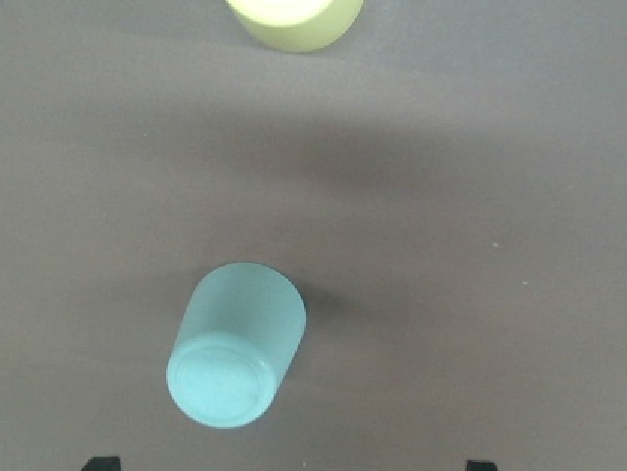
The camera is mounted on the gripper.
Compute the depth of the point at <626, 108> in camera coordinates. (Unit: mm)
323 mm.
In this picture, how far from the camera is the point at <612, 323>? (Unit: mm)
360 mm.
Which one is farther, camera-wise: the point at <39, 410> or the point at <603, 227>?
The point at <39, 410>.
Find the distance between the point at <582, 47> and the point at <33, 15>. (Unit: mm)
301 mm.
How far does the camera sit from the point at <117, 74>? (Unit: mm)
334 mm.
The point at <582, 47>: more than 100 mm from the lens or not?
Yep.
